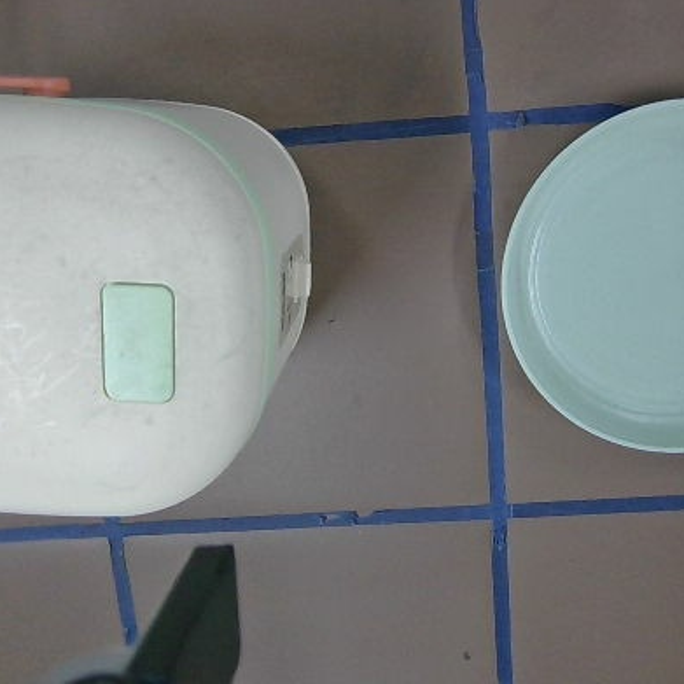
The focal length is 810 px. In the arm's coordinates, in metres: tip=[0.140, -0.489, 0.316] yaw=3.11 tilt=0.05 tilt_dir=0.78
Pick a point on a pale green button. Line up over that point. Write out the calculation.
Pale green button: at (137, 308)
Where the gripper would land: (460, 280)
Gap right in the image ≈ -0.118 m
Gap up in the image ≈ 0.024 m (measured in the arm's xy plane; from this camera angle, the point appears below the landing spot)
Image right, in the arm's axes = (cos(yaw), sin(yaw)) = (cos(3.11), sin(3.11)) = (-1.000, 0.032)
Image up, in the arm's axes = (-sin(yaw), cos(yaw)) = (-0.032, -1.000)
Move = gap right × image right + gap up × image up = -0.118 × (-1.000, 0.032) + 0.024 × (-0.032, -1.000) = (0.117, -0.028) m
Target = tip + move = (0.140, -0.489) + (0.117, -0.028) = (0.257, -0.517) m
Distance to move = √(0.117² + (-0.028)²) = 0.120 m
Lined up to begin with (within 0.02 m)? 0.120 ≥ 0.02, so no
